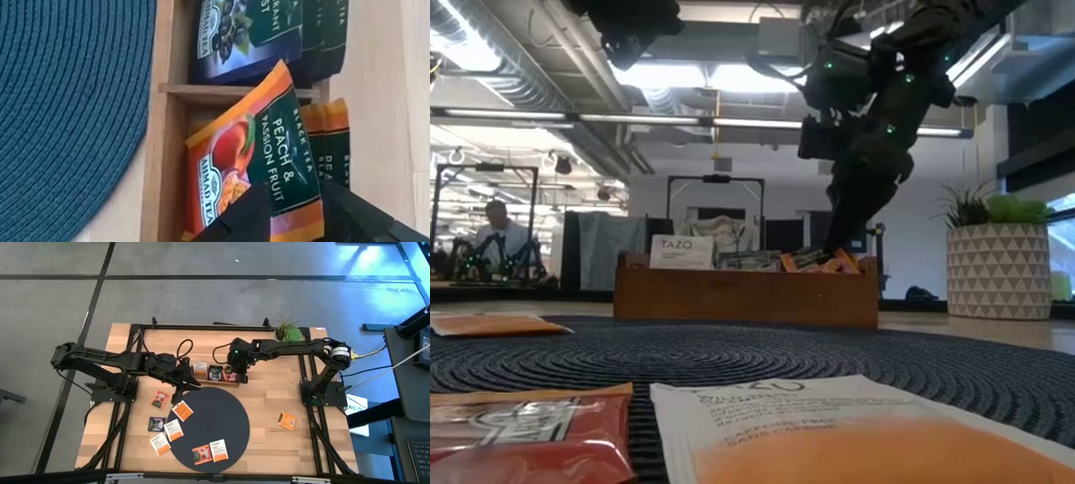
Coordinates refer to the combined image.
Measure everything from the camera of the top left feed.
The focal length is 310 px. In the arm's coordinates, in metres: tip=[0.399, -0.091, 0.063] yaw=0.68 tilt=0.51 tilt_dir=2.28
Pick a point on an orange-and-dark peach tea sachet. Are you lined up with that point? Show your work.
Orange-and-dark peach tea sachet: at (255, 156)
Going straight down, the gripper lands at: (289, 197)
Offset right in the image ≈ -0.012 m
Offset up in the image ≈ 0.015 m
Image right, in the arm's axes = (cos(yaw), sin(yaw)) = (cos(0.68), sin(0.68)) = (0.778, 0.629)
Image up, in the arm's axes = (-sin(yaw), cos(yaw)) = (-0.629, 0.778)
Move = offset right × image right + offset up × image up = -0.012 × (0.778, 0.629) + 0.015 × (-0.629, 0.778) = (-0.019, 0.004) m
Target = tip + move = (0.399, -0.091) + (-0.019, 0.004) = (0.380, -0.087) m
Length of the move = √((-0.019)² + 0.004²) = 0.019 m
Lined up (within 0.02 m)? 0.019 < 0.02, so yes
